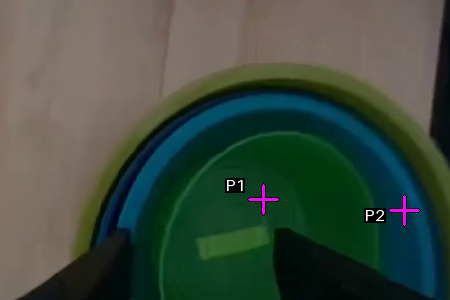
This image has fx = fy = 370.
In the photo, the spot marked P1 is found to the right of the gripper.
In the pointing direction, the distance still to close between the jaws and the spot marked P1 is 96 millimetres.
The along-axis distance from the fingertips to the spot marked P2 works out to 63 millimetres.
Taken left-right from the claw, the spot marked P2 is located 100 millimetres right.
